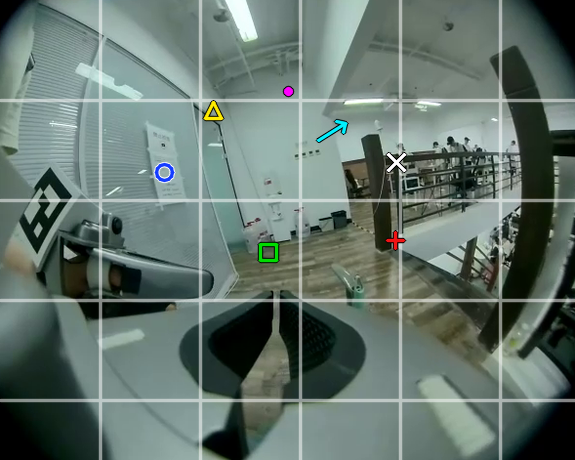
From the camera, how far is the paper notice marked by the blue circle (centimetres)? Estimated at 90 cm.
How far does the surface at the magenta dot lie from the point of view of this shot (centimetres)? Roughly 219 cm.
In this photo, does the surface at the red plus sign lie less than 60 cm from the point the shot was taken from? No.
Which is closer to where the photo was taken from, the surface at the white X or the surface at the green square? The surface at the white X is in front.
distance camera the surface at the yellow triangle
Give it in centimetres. 181 cm from the camera.
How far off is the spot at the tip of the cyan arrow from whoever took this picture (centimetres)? It's 421 cm away.
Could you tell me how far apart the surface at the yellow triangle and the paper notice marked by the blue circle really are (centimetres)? Looks like 177 cm.
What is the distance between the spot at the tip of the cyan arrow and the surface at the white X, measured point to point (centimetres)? 411 cm or so.
